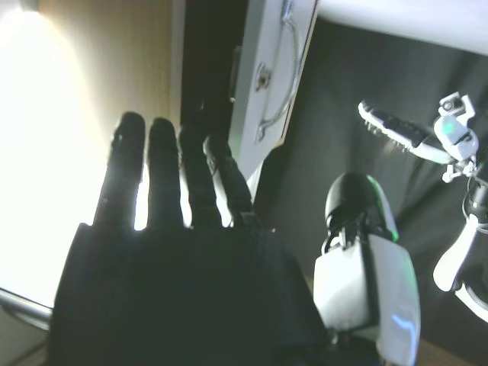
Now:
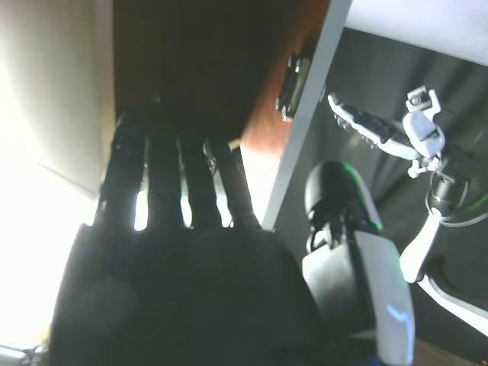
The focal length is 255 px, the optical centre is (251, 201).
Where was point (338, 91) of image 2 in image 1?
[372, 98]
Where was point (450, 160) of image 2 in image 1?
[485, 164]
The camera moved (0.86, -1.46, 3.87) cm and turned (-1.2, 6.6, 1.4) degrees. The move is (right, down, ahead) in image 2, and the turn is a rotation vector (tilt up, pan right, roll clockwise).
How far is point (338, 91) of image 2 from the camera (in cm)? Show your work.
Match in image 1: (372, 98)
Lens distortion: small
With the camera's turn undone = (372, 98) rotated by (1.2, -6.6, -1.4) degrees = (336, 94)
Shift in y = 94 − 91 = 3 px, too small to triangulate
Depth by eye ≈ 94.0 cm
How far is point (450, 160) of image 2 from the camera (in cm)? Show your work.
Match in image 1: (485, 164)
Lens distortion: too large to triangulate
Depth by eye ≈ 49.4 cm
